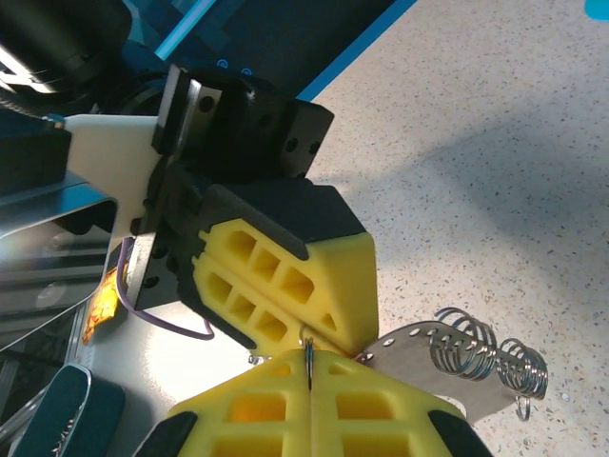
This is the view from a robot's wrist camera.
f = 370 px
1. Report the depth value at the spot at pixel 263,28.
61.2 cm
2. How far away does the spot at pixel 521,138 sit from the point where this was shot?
34.7 cm
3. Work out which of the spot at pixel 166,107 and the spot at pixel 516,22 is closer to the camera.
The spot at pixel 166,107
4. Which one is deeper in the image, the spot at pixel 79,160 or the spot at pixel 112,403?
The spot at pixel 112,403
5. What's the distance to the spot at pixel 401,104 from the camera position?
48.2 cm
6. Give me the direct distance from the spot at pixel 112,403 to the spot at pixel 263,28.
63.3 cm
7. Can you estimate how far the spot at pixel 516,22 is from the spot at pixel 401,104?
15.1 cm
